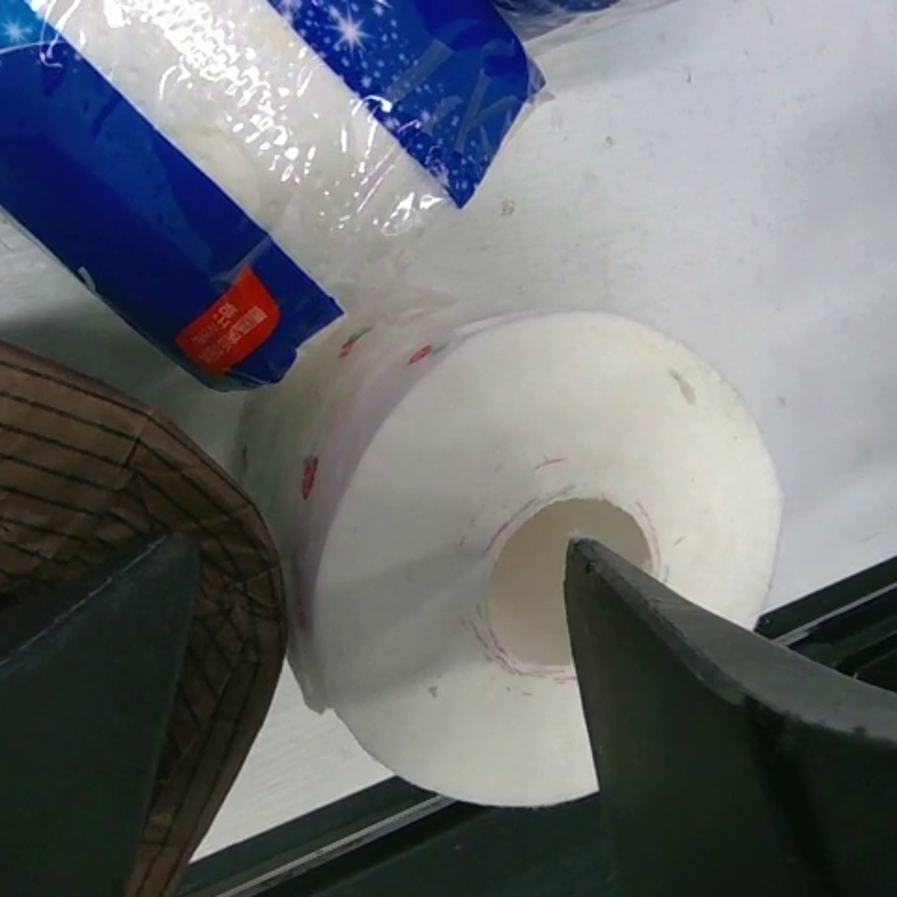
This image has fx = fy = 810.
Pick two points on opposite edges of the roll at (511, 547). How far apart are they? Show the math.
True span ~ 11.0 cm
Edges: (289, 606), (776, 479)
Span in the image = sqrt((776 - 289)**2 + (606 - 479)**2) = 503 px
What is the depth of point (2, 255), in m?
0.221
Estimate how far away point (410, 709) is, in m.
0.165
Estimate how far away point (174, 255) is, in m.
0.150
